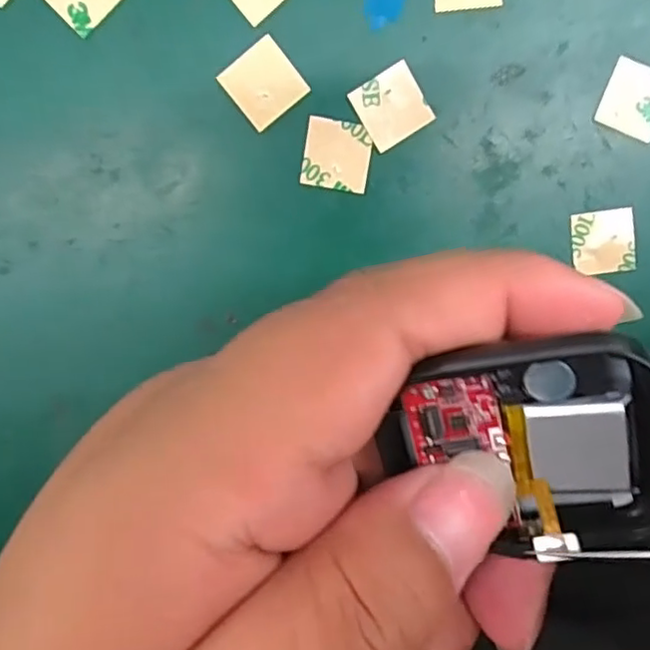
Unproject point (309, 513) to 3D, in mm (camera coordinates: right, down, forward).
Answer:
(-2, 27, 89)

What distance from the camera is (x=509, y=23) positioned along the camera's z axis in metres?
0.14

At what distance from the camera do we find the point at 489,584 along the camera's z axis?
0.11m

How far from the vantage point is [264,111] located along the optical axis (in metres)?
0.14

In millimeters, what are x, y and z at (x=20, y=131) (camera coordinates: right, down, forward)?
(-69, -44, 143)

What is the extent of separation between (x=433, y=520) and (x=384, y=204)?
78 millimetres

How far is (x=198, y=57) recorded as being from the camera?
0.462 ft

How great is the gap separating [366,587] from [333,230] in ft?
0.28

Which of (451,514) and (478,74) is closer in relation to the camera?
(451,514)

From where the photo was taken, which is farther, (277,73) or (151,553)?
(277,73)

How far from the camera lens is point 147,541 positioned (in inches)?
3.18

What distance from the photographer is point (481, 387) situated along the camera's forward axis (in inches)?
3.89

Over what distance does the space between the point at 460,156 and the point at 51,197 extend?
0.10 meters

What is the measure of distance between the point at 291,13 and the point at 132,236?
0.204 feet

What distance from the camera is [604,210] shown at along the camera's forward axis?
0.15 metres

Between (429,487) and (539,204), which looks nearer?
(429,487)

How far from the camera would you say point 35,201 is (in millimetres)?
145

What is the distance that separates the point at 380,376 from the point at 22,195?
0.335ft

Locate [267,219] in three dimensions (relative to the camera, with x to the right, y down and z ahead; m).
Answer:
(-0.013, -0.025, 0.148)

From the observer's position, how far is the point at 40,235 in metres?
0.15

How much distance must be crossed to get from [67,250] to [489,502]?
0.11 meters
